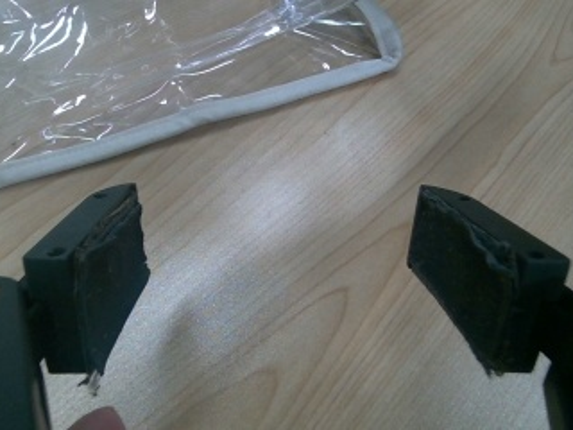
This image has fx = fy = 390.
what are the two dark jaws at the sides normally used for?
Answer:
they're used for gripping and holding things.
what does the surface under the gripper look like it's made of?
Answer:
it looks like wood or a wood-grain laminate.
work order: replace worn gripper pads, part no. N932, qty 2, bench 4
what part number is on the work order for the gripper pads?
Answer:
part no. N932
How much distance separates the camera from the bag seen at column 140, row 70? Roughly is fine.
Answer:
Roughly 0.18m.
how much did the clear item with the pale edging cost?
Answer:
can't tell from the photo
